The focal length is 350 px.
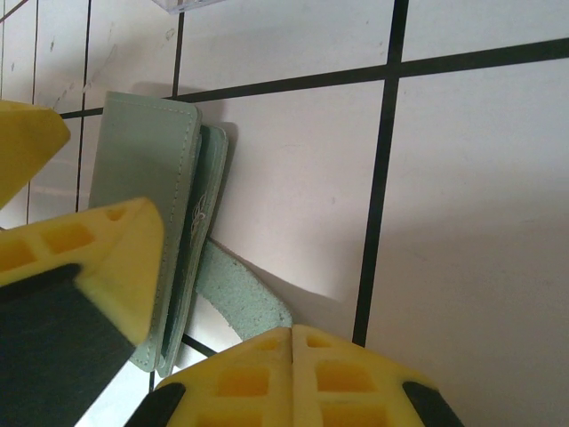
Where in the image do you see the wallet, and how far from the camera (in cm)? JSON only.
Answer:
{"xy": [143, 169], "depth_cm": 13.5}

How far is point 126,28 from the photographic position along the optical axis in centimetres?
18.1

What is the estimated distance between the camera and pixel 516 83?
7.4cm

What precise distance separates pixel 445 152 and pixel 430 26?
0.031 metres

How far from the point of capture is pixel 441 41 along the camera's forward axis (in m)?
0.083

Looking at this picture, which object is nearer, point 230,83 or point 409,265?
point 409,265

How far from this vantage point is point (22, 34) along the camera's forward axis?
294 millimetres

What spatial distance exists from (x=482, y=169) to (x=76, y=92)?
0.239 metres

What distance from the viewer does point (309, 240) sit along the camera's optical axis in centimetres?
10.7

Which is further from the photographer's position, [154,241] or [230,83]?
[230,83]

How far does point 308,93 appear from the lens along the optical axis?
0.354 feet

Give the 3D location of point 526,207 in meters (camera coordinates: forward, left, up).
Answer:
(0.072, -0.050, 0.002)

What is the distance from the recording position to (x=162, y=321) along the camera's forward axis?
0.136 metres

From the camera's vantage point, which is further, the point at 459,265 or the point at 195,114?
the point at 195,114

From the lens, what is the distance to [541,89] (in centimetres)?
7.1

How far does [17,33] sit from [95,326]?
1.132ft

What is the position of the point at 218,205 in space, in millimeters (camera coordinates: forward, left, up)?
(134, 25, 4)

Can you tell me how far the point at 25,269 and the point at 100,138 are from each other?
98 millimetres
